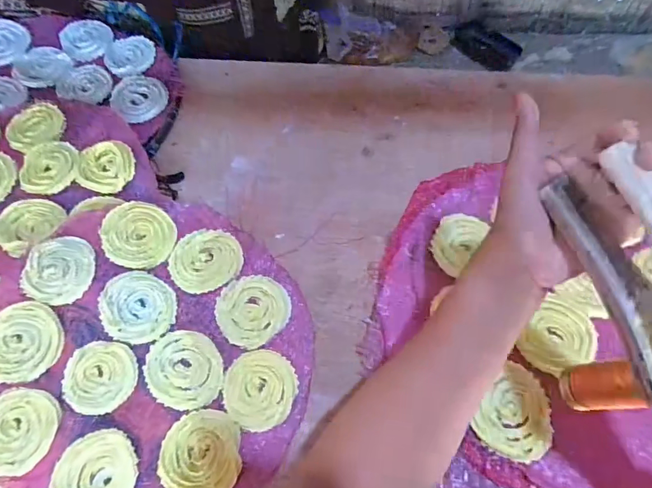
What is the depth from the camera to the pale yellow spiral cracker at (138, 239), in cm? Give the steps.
Opposite edges: (99, 233), (177, 233)
Real span across the line of sight: about 9.2 cm
Span in pixels = 177 - 99 = 78 px
Focal length: about 450 px
Depth = focal length * real span / span in pixels = 450 * 9.2 / 78 = 53.1 cm
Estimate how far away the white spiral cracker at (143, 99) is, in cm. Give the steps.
Opposite edges: (109, 99), (168, 99)
Real span across the line of sight: about 8.2 cm
Span in pixels = 168 - 109 = 59 px
Depth = focal length * real span / span in pixels = 450 * 8.2 / 59 = 62.5 cm
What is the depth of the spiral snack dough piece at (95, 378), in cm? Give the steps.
Opposite edges: (62, 379), (137, 379)
Real span across the line of sight: about 7.7 cm
Span in pixels = 137 - 62 = 75 px
Depth = focal length * real span / span in pixels = 450 * 7.7 / 75 = 46.2 cm
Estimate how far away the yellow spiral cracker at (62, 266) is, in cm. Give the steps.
Opposite edges: (21, 272), (95, 272)
Real span across the line of sight: about 8.1 cm
Span in pixels = 95 - 21 = 74 px
Depth = focal length * real span / span in pixels = 450 * 8.1 / 74 = 49.3 cm
